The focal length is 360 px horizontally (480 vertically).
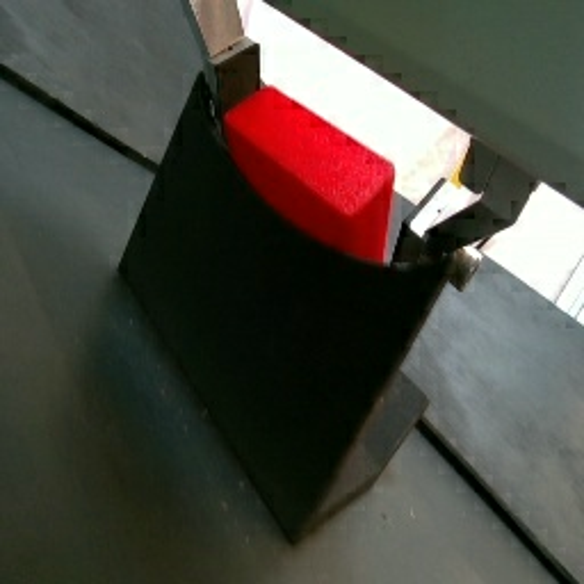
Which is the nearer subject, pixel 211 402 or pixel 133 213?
pixel 211 402

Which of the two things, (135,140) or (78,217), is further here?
(135,140)

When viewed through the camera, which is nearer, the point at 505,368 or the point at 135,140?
the point at 505,368

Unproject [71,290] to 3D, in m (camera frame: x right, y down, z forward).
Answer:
(-0.075, -0.001, 0.125)

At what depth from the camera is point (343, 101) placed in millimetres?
652

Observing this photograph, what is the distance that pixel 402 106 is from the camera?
595mm

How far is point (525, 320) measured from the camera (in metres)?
0.357

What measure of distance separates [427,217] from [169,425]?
0.087 m

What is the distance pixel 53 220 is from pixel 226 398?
102 mm

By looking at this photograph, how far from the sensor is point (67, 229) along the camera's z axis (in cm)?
15.7

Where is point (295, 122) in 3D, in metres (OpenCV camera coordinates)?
(0.004, -0.046, 0.128)

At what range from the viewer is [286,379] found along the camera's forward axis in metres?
0.111

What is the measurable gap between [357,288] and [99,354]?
8.0cm

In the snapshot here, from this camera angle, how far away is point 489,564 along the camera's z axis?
183 millimetres

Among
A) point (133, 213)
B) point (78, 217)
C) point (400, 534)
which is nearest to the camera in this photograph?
point (400, 534)

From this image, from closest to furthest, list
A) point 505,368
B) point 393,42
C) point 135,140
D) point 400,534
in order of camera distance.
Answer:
1. point 393,42
2. point 400,534
3. point 505,368
4. point 135,140

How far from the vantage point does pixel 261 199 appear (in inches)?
4.88

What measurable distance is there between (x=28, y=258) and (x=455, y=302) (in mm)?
361

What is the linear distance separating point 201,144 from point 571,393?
350 mm

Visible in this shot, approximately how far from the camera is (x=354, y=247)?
0.110 m

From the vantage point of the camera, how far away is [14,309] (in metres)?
0.100

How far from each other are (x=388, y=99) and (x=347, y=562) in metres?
0.610

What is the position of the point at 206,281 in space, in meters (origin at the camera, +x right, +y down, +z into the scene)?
(-0.029, -0.004, 0.134)
